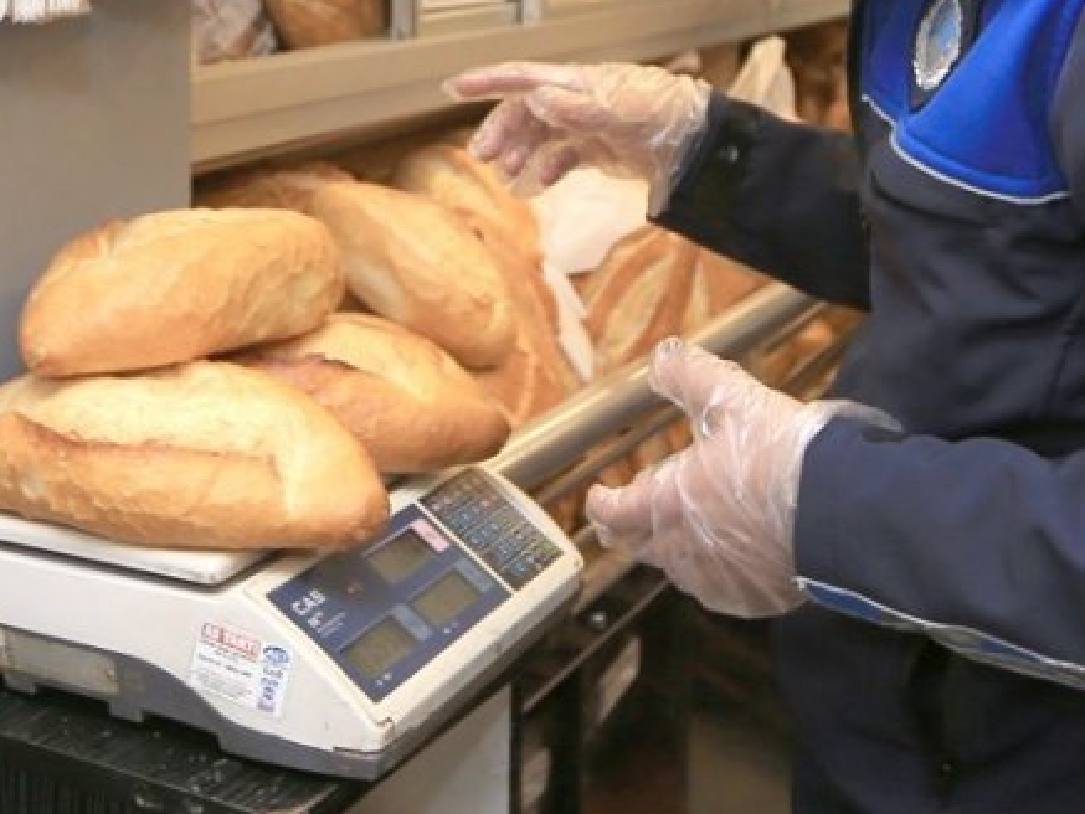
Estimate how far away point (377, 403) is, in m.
1.652
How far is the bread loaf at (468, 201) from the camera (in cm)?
235.4
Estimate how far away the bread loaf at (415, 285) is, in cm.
196.7
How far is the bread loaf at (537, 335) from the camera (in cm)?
210.9
